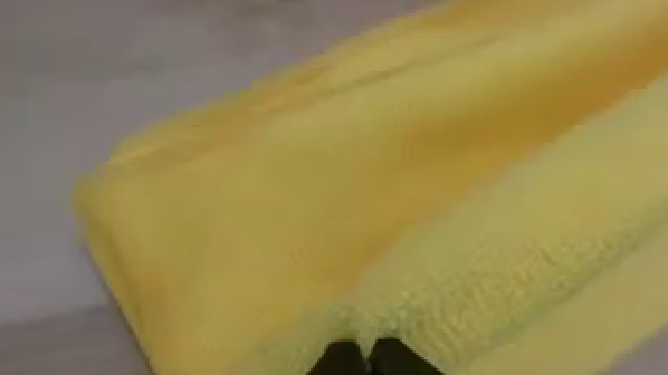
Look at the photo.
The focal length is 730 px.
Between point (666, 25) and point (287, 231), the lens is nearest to point (287, 231).
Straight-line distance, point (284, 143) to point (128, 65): 0.045 m.
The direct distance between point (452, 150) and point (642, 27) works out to 0.067 m.
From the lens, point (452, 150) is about 0.186 m away.
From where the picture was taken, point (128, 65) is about 0.182 m away.
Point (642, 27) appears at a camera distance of 0.206 m.
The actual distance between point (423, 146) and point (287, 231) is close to 0.041 m.
